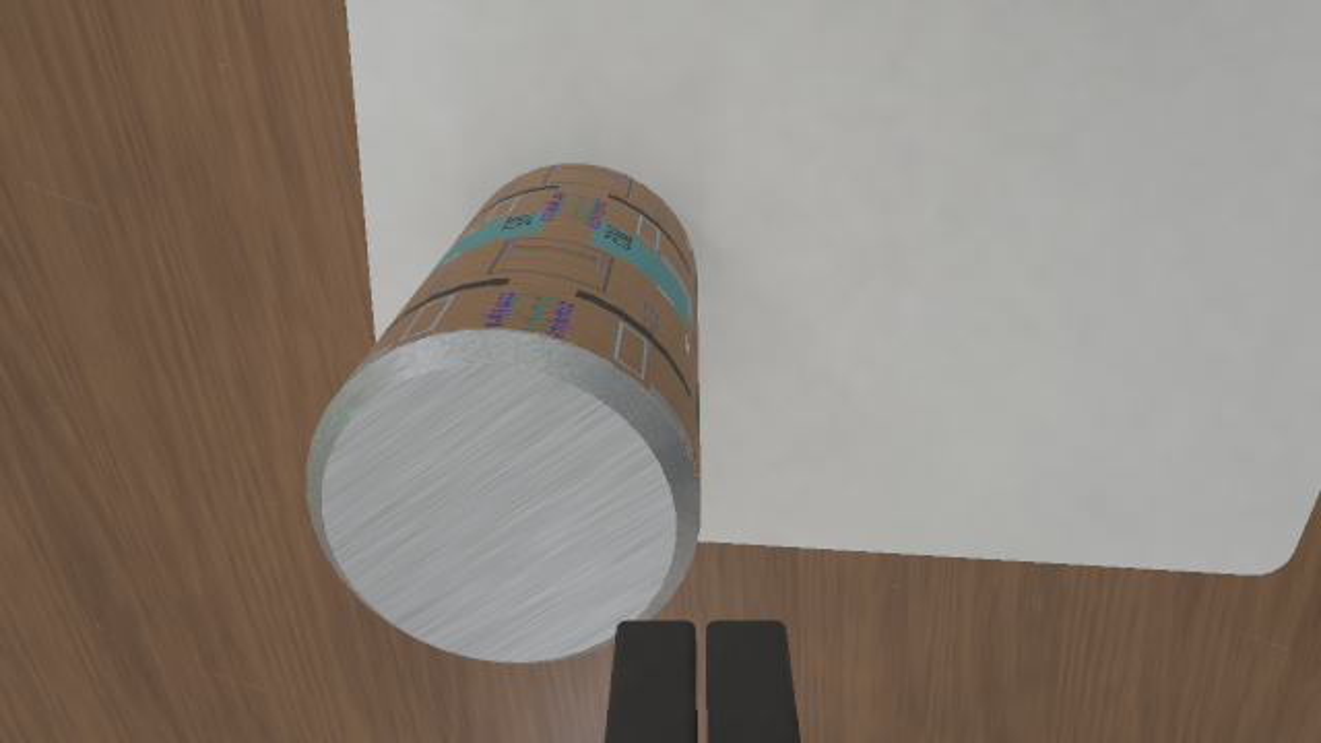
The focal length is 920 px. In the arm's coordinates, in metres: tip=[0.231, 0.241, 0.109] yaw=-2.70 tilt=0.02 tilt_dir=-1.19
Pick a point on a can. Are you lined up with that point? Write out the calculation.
Can: pixel (525, 428)
Going straight down, the gripper lands at: (695, 218)
Offset right in the picture ≈ -0.027 m
Offset up in the picture ≈ 0.002 m
Picture right, in the arm's axes = (cos(yaw), sin(yaw)) = (cos(-2.70), sin(-2.70)) = (-0.904, -0.427)
Picture up, in the arm's axes = (-sin(yaw), cos(yaw)) = (0.427, -0.904)
Move = offset right × picture right + offset up × picture up = -0.027 × (-0.904, -0.427) + 0.002 × (0.427, -0.904) = (0.025, 0.010) m
Goal = tip + move = (0.231, 0.241) + (0.025, 0.010) = (0.256, 0.251) m
Distance to move = √(0.025² + 0.010²) = 0.027 m
Lined up (within 0.02 m)? 0.027 ≥ 0.02, so no
